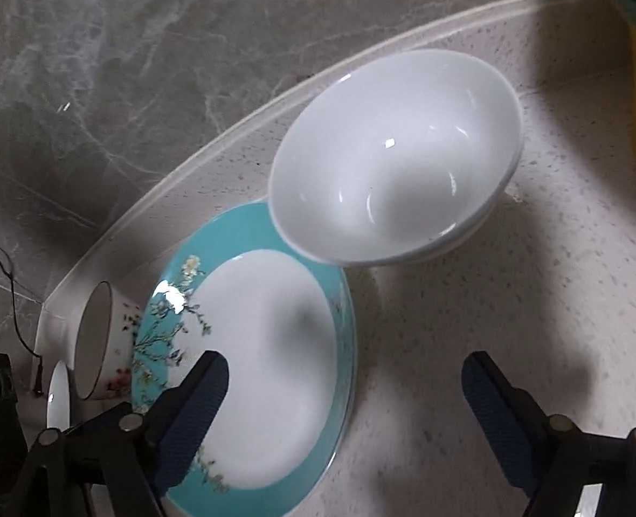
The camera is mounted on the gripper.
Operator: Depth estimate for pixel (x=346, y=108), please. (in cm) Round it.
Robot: 17 cm
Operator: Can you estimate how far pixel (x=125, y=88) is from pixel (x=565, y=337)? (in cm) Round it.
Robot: 29 cm
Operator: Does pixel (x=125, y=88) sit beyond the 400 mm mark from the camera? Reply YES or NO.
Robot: NO
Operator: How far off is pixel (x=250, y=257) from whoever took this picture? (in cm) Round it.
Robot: 24 cm
